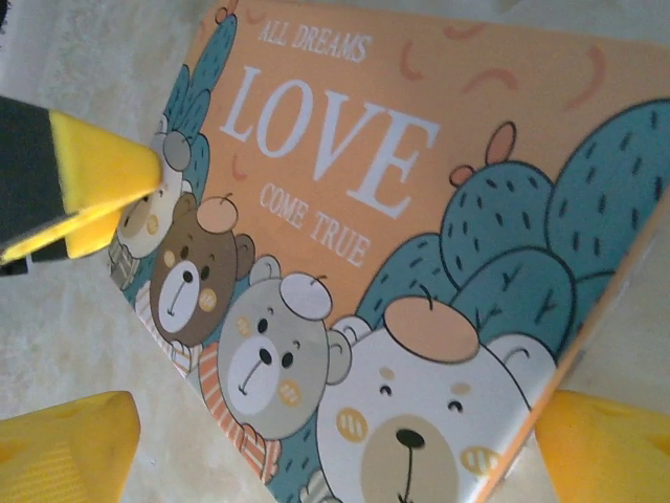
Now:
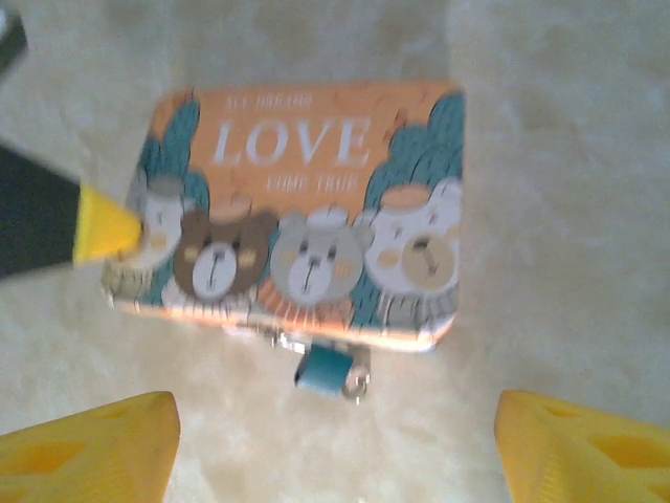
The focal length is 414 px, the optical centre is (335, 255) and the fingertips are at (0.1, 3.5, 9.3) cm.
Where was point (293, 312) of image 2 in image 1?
[221, 411]
